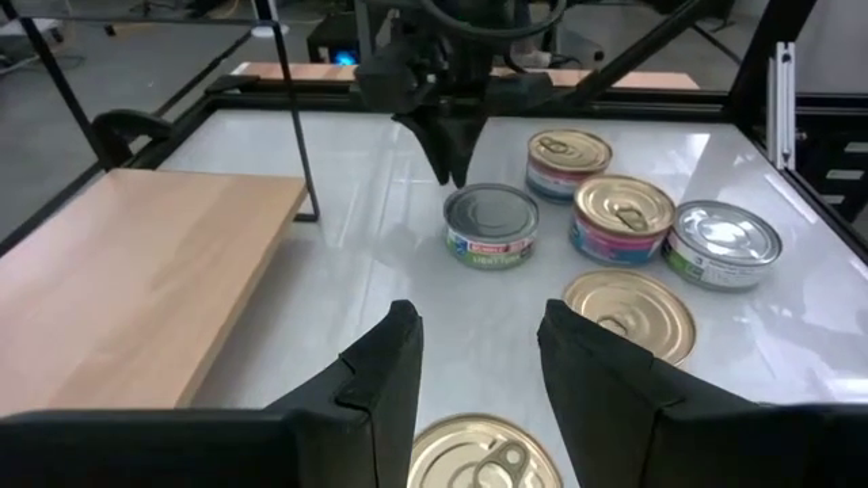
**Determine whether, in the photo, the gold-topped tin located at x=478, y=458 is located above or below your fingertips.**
below

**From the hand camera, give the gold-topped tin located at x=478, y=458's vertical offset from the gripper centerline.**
0.123 meters down

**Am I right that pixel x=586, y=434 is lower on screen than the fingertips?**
yes

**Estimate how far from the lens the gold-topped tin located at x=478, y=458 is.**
0.225 meters

